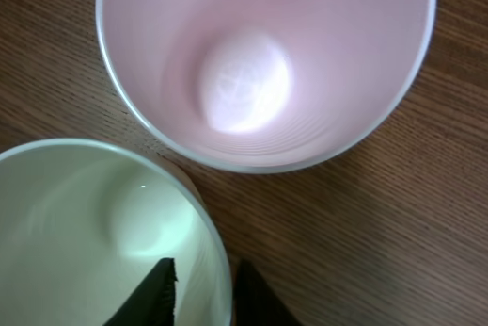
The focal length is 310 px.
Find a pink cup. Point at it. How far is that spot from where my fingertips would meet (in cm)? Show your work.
Where the fingertips would meet: pixel (204, 272), depth ~ 9.5 cm
Pink cup: pixel (261, 78), depth ~ 15.0 cm
Ahead = object depth - fingertip depth = 15.0 - 9.5 = 5.5 cm
Right of the fingertips ~ 2.8 cm
Down from the fingertips ~ -7.6 cm
Total distance = sqrt(ahead**2 + right**2 + down**2) = sqrt(5.5**2 + 2.8**2 + (-7.6)**2) = 9.8 cm
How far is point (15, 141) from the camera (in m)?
0.160
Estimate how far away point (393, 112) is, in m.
0.151
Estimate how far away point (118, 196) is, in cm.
14.9
